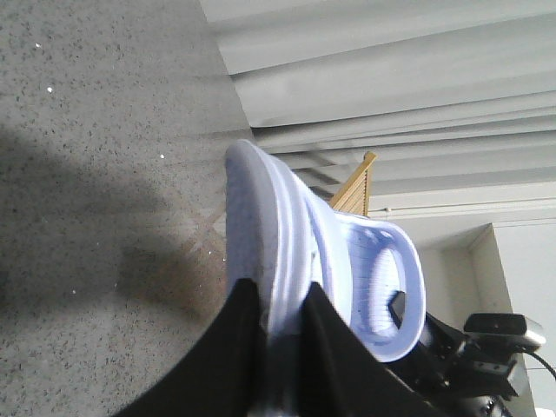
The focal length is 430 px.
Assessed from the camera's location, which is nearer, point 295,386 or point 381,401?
point 381,401

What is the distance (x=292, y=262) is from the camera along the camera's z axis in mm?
100

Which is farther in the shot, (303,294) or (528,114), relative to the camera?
(528,114)

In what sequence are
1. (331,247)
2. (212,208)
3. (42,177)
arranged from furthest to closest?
(212,208) > (42,177) > (331,247)

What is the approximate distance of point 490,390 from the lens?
1.143ft

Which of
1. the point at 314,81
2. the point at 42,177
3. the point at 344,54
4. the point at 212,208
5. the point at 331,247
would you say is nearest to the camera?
the point at 331,247

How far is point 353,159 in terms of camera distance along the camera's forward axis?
3.654ft

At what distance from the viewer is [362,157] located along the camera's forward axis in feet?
3.622

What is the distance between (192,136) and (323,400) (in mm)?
496

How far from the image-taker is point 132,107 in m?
0.389

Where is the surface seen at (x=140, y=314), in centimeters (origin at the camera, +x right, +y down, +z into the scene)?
(-12.0, 10.7, 37.5)

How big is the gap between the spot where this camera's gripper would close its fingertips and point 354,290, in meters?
0.224

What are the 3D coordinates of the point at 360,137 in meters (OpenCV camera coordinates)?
(0.196, -0.128, 1.022)

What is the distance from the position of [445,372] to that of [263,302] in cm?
33.4

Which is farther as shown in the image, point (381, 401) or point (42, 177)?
point (42, 177)

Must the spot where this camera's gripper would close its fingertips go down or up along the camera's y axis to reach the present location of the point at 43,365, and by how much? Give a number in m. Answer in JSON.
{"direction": "down", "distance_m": 0.069}

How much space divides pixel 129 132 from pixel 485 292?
160.3 centimetres

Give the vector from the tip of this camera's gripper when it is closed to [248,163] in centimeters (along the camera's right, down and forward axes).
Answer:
(-0.9, -4.1, 0.9)

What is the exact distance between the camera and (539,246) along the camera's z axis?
1438 millimetres

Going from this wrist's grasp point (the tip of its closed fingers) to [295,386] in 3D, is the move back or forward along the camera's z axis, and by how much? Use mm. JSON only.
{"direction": "back", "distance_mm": 22}

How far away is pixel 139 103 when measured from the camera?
15.88 inches

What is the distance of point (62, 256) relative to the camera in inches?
10.88

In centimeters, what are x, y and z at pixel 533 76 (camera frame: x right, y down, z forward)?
(48.3, -21.6, 81.8)

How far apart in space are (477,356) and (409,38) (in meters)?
0.526

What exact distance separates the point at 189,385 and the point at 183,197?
1.450 ft

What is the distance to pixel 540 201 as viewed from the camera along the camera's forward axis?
1319 millimetres

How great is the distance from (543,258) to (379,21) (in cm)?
114.1
